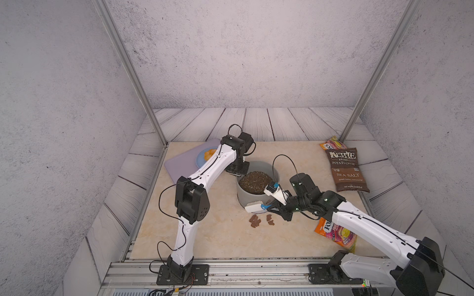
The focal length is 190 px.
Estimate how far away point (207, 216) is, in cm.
59.2
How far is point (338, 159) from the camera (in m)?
1.092
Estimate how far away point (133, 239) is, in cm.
85.9
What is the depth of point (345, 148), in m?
1.173
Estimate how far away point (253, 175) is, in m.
0.952
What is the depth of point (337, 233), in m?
0.827
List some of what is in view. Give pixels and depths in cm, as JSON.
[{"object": "pink yellow Fox's candy bag", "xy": [342, 236], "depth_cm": 81.7}, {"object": "brown Kettle chips bag", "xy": [346, 175], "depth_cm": 103.4}, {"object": "aluminium base rail", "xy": [318, 273], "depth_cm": 74.3}, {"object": "orange Fox's candy bag", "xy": [334, 144], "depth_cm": 117.7}]
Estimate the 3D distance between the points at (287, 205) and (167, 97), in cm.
84.8
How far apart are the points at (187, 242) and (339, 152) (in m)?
0.963
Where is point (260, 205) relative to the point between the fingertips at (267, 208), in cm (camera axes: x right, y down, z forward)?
-2.6, -0.6, 2.0
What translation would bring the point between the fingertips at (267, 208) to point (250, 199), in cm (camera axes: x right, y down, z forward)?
-6.6, -2.4, 5.0
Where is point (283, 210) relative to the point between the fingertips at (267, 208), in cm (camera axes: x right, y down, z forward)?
4.4, -2.2, -9.7
